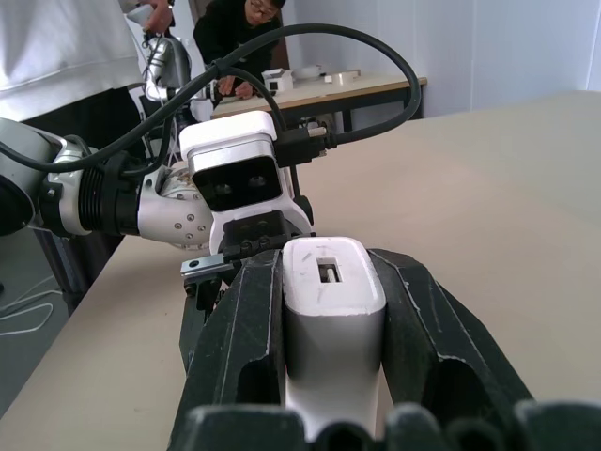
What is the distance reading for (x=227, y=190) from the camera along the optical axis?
0.641 feet

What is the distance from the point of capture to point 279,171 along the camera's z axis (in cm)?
20.4

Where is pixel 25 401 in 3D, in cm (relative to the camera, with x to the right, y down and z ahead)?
(-16.0, 10.5, 21.9)

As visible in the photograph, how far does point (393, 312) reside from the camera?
0.07 metres

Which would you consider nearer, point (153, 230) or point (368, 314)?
point (368, 314)

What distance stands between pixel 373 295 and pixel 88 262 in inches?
33.49

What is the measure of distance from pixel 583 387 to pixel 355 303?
0.18 metres

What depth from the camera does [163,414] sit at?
0.635 feet

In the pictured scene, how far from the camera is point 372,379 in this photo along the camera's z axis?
0.08 m

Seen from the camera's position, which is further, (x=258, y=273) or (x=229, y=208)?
(x=229, y=208)

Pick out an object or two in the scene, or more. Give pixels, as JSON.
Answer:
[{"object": "distant desk", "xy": [310, 89]}]

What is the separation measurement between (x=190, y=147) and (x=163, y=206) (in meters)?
0.10

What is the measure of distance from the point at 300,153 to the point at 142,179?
0.415 ft

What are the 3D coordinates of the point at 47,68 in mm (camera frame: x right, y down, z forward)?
(-519, -329, 769)

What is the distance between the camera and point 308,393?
84mm

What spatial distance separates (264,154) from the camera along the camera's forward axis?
18.1cm

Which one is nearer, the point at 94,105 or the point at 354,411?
the point at 354,411

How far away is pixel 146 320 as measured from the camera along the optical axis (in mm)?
279
